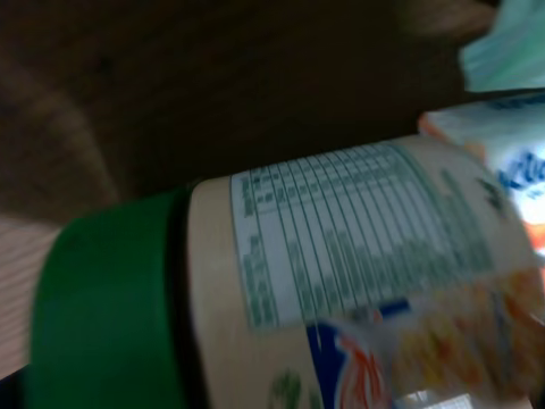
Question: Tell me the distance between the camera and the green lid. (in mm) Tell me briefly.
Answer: About 59 mm from the camera.

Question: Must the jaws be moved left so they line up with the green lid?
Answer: Yes

